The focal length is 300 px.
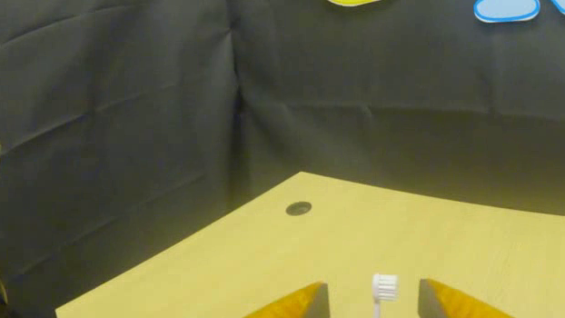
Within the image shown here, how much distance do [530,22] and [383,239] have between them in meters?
0.470

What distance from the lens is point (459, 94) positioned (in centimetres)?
43.4

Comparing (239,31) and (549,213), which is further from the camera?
(239,31)

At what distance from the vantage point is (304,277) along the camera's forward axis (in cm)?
39.8

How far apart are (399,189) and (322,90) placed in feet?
1.101

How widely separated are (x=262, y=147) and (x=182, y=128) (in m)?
0.282

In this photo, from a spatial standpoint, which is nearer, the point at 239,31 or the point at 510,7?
the point at 510,7

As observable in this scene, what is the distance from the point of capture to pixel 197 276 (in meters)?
0.458

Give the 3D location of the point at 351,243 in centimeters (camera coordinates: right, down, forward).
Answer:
(10.6, 15.6, 44.4)

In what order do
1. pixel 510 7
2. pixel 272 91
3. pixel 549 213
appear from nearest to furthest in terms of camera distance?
pixel 510 7, pixel 549 213, pixel 272 91

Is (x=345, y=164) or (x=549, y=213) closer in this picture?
(x=549, y=213)

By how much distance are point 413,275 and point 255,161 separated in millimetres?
756

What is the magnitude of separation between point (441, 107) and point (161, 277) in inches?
25.17

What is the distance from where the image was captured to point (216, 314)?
359 mm

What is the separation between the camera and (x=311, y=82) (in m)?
0.732

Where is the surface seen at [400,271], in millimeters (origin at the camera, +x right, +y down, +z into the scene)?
(152, 178, 352)

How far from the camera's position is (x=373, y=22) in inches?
20.70

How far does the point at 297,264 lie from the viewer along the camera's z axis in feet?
1.412

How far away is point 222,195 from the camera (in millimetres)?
998

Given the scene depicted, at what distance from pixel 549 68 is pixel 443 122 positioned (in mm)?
233

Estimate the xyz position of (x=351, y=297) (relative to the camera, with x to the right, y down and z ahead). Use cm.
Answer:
(7.7, 20.5, 33.4)

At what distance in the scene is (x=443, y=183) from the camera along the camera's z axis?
0.521 metres

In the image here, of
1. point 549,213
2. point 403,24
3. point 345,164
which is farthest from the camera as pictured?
point 345,164
